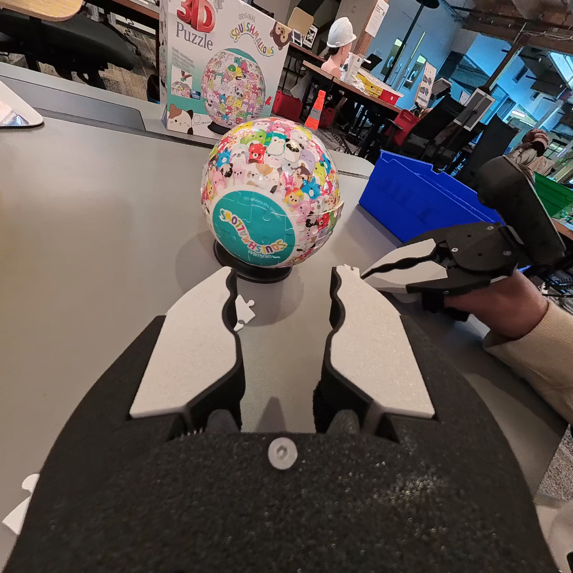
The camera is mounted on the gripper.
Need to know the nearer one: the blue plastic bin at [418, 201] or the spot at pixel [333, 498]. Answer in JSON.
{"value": "spot at pixel [333, 498]"}

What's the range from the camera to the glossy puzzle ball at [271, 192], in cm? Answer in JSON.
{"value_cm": 16.7}

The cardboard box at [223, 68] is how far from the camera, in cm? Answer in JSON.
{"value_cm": 39.6}

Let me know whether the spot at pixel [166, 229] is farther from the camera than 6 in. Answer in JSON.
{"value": true}

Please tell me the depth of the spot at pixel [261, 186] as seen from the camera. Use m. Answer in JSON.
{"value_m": 0.166}

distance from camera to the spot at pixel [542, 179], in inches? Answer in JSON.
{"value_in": 48.5}

